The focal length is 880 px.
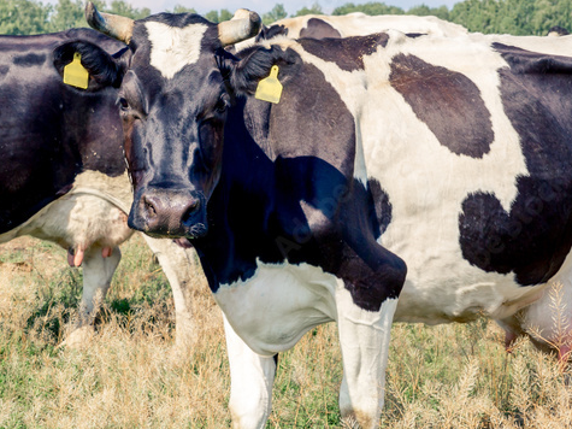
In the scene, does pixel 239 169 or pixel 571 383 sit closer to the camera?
pixel 239 169

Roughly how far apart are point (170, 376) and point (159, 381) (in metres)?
0.10

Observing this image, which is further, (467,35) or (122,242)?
(122,242)

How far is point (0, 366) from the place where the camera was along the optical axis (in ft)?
20.1

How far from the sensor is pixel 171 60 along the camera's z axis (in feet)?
12.3

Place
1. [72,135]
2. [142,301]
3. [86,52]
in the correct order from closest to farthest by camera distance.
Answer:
[86,52] → [72,135] → [142,301]

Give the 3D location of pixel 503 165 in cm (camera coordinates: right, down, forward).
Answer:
(111, -25, 462)

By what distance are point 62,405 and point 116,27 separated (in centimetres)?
246

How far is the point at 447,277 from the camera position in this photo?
4.52 m

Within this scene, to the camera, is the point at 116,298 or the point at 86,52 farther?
the point at 116,298

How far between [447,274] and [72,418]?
235 cm

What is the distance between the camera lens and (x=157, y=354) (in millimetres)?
5915

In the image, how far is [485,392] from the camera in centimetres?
552

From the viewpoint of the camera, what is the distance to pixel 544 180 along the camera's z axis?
4699 millimetres

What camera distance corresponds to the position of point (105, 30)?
3.97 meters

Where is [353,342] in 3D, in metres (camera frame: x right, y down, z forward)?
(0.32, 0.61, 4.21)

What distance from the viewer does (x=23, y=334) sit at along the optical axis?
6814 millimetres

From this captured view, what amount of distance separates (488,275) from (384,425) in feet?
3.81

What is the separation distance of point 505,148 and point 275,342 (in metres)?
1.55

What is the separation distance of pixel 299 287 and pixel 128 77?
4.27 feet

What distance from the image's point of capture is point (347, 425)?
4.39 meters

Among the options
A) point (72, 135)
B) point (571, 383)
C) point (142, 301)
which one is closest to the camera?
point (571, 383)

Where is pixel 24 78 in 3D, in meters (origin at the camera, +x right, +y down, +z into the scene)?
(-1.95, -1.02, 6.47)
